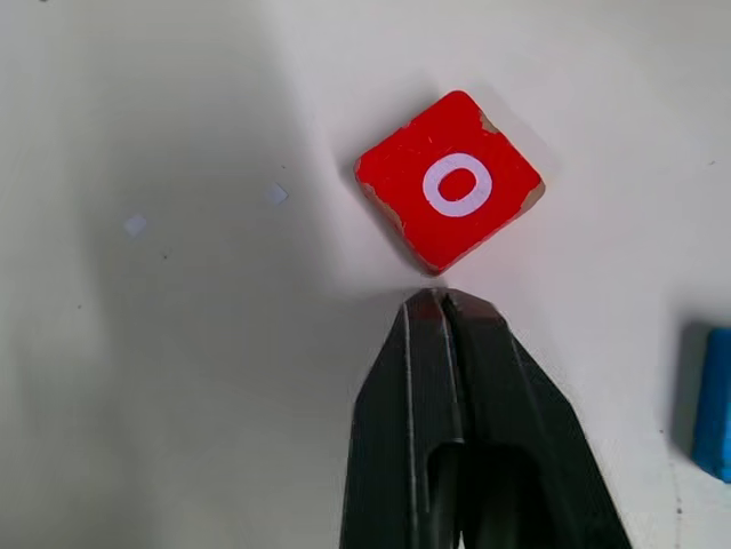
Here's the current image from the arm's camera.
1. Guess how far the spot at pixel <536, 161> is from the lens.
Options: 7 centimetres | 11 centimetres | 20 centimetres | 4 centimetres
11 centimetres
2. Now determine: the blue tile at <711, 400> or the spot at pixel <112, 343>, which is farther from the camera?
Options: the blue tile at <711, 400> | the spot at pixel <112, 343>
the spot at pixel <112, 343>
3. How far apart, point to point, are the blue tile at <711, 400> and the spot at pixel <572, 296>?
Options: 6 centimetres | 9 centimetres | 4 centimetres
4 centimetres
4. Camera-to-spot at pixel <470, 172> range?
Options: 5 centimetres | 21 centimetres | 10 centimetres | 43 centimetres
10 centimetres
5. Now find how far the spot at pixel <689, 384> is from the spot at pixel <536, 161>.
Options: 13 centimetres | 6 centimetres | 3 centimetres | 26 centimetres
6 centimetres
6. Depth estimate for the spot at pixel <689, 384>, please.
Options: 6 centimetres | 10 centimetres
10 centimetres
